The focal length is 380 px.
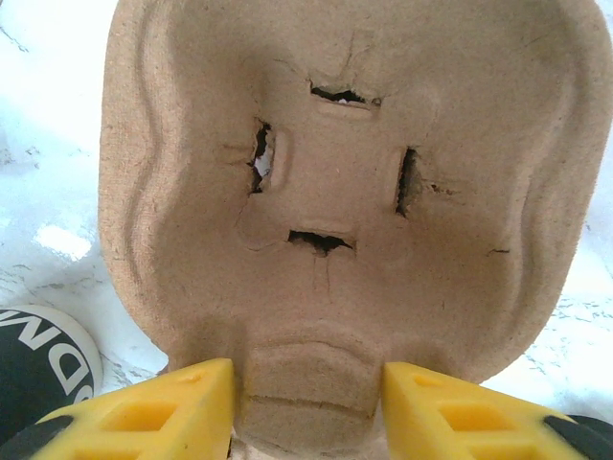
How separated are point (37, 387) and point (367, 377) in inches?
4.67

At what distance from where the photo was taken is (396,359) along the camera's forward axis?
0.089 meters

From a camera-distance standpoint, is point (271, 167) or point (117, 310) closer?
point (271, 167)

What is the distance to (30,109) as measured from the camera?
153 mm

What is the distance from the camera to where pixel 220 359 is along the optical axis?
3.46 inches

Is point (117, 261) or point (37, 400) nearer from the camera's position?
point (117, 261)

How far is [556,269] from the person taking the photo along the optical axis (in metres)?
0.082

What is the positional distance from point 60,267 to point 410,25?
6.53 inches

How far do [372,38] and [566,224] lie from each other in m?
0.062

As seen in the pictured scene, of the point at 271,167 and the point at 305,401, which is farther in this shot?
the point at 271,167

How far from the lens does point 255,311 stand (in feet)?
0.305

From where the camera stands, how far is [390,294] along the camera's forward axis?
0.335ft

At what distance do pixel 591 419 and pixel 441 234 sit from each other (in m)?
0.153

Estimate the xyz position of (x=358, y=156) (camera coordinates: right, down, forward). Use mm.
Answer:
(16, -24, 117)

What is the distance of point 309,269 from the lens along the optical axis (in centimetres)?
10.8

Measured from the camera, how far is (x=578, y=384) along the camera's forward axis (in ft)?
0.581

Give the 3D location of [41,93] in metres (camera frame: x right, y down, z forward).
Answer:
(-0.107, -0.057, 0.152)
